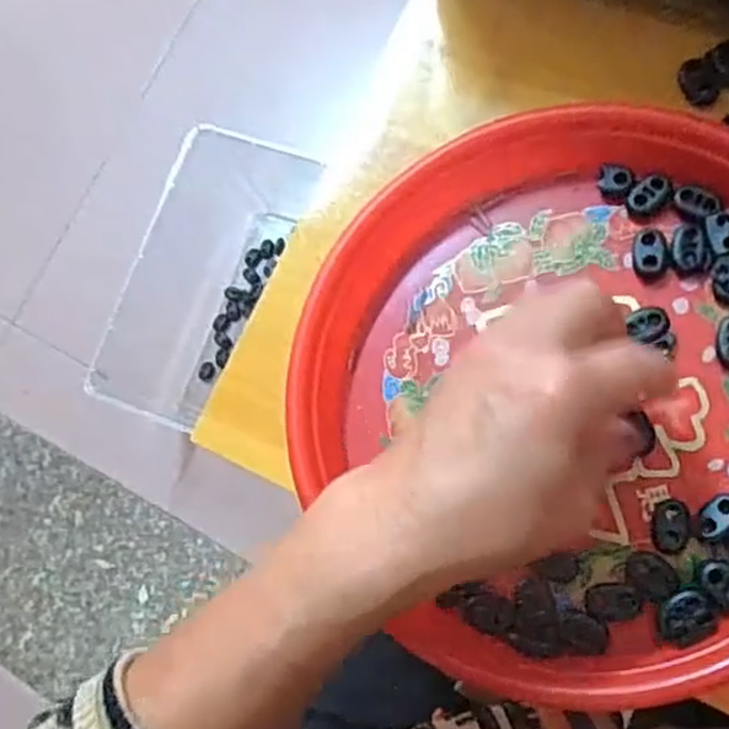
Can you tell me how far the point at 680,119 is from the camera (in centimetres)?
32.8

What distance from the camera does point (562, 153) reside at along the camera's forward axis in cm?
35.5

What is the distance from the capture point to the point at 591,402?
9.78 inches

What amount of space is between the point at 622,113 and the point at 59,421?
2.811 feet

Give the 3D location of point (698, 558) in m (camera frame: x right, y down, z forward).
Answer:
(0.132, 0.076, 0.303)

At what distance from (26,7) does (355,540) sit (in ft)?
5.391

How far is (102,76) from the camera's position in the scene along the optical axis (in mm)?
1701

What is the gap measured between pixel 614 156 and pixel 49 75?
1.564 meters

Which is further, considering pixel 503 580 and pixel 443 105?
pixel 443 105

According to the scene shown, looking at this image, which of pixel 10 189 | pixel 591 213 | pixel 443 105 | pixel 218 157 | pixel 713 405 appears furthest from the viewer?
pixel 10 189

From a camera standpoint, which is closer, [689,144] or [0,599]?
[689,144]

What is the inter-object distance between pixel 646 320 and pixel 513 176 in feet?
0.291

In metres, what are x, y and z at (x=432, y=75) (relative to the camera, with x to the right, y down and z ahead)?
(0.034, -0.140, 0.404)

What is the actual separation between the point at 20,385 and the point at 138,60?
35.99 inches

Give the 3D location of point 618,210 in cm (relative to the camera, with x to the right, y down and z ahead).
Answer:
(11.1, -6.7, 35.0)

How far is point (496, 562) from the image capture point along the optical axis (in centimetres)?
25.6

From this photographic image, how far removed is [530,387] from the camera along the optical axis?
24.7cm

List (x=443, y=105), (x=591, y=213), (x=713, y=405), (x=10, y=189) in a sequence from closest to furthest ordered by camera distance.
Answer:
(x=713, y=405)
(x=591, y=213)
(x=443, y=105)
(x=10, y=189)

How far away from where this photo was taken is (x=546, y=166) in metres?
0.359

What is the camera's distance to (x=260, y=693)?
254 mm

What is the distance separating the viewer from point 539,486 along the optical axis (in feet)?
0.815

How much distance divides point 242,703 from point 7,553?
0.849 m

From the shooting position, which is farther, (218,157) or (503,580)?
(218,157)
